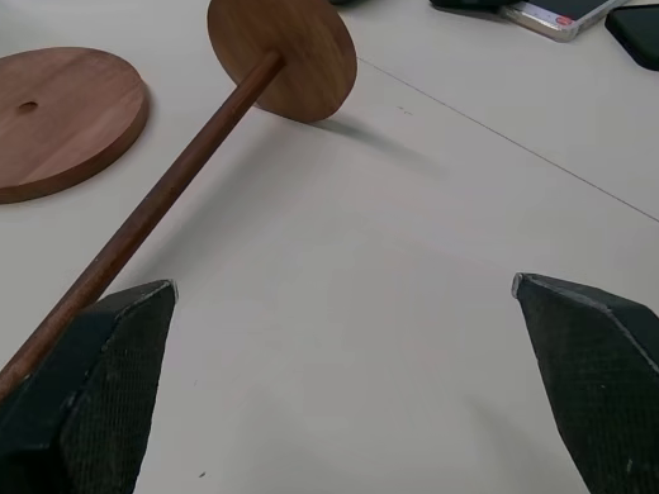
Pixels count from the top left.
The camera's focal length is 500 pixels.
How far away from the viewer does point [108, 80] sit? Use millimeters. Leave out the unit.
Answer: 308
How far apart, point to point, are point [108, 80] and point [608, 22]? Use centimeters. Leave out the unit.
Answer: 36.8
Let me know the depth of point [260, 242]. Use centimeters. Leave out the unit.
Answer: 24.6
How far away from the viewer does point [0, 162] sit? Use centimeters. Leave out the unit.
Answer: 26.0
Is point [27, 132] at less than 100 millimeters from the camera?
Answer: no
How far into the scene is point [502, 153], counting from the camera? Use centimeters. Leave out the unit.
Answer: 29.3
